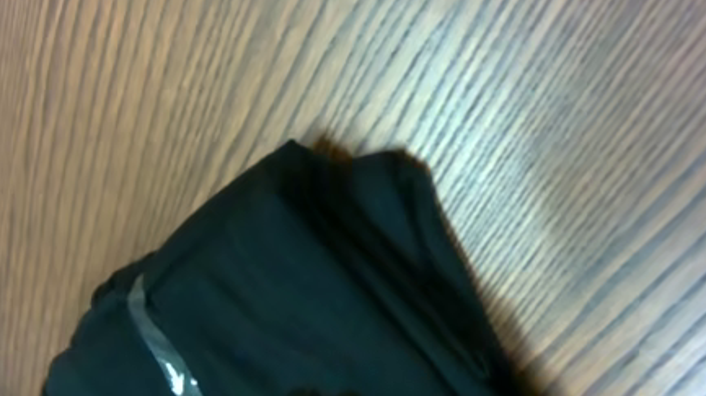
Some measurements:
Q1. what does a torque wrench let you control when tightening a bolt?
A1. how much torque you apply

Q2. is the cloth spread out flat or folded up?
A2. folded up

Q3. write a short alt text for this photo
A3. a piece of black fabric with a shiny grey strip lies on a wood-grain surface.

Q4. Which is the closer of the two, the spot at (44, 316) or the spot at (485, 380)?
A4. The spot at (485, 380)

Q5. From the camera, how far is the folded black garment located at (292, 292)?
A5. 210 millimeters

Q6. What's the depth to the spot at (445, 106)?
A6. 205 millimeters

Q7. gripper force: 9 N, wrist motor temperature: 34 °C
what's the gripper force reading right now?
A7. 9 N

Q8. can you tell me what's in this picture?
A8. it's a slightly blurry close-up of dark folded cloth with a shiny strip on it, resting on a brown wood-grain surface.

